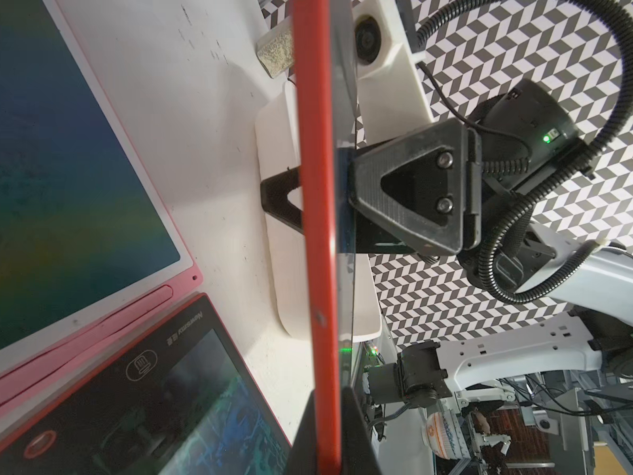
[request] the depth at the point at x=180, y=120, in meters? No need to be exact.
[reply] 0.26 meters.
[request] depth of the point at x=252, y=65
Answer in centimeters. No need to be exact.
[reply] 47 centimeters.
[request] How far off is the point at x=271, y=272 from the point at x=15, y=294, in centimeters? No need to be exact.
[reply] 24 centimeters.
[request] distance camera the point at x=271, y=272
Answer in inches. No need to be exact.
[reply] 13 inches.
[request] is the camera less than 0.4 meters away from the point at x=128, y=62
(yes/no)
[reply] Yes.
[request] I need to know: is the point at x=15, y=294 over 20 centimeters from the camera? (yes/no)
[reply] No.
